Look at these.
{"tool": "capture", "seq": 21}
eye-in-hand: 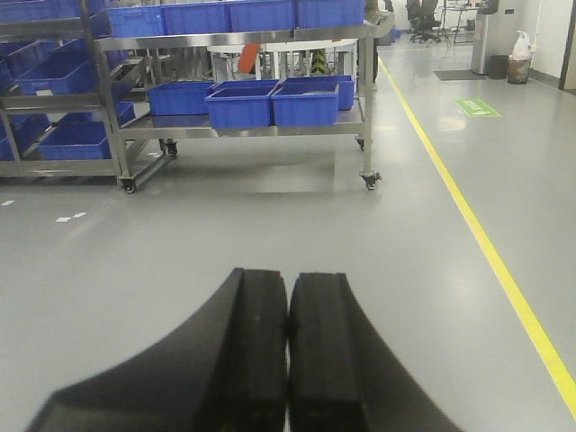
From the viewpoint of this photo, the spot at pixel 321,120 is 7.6 feet away.
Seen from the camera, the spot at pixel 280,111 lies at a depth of 6.8 feet.
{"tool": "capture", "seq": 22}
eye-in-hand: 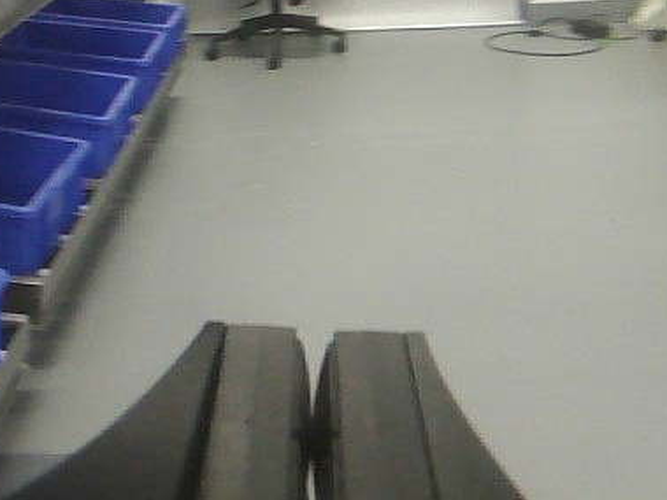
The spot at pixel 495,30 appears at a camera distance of 13.4 feet.
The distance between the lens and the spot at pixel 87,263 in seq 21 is 6.5 feet.
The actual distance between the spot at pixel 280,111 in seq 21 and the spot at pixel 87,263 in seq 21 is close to 3.6 feet.
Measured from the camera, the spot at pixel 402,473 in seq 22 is 0.3 feet away.
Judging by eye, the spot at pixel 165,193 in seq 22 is 8.3 feet from the camera.
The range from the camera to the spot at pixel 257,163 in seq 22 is 9.1 feet.
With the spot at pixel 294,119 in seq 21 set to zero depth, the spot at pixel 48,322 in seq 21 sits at -2.3 feet.
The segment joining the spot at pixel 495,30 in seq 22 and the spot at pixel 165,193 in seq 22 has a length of 7.2 feet.
